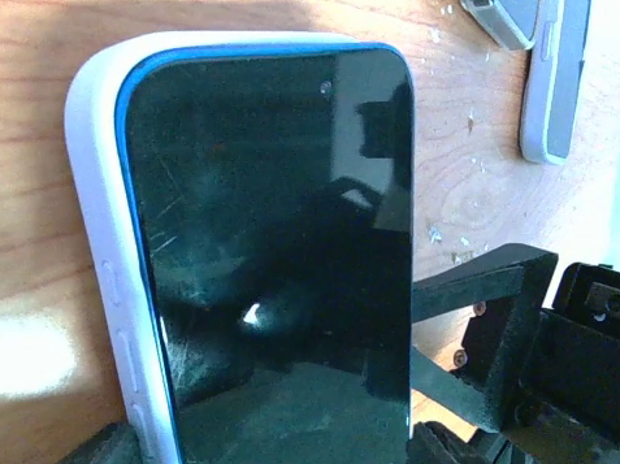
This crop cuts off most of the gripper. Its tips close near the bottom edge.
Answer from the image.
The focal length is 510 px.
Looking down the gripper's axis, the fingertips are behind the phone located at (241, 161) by 13 mm.
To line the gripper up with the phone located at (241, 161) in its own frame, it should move 6 mm left and 52 mm up.
